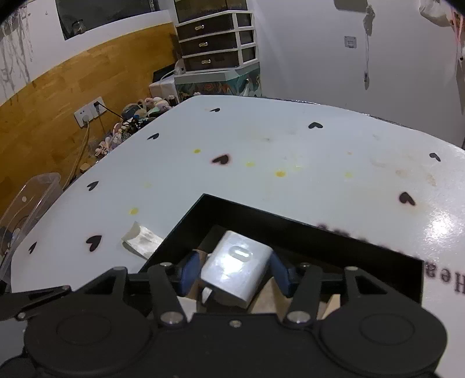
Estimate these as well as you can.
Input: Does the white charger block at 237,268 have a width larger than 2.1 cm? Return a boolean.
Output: True
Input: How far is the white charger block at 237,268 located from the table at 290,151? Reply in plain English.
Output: The direct distance between the white charger block at 237,268 and the table at 290,151 works out to 23.4 cm.
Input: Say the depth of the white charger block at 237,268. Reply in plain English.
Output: The scene depth at the white charger block at 237,268 is 16.0 cm.
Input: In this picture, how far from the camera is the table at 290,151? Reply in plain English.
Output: The distance from the camera to the table at 290,151 is 33.4 cm.
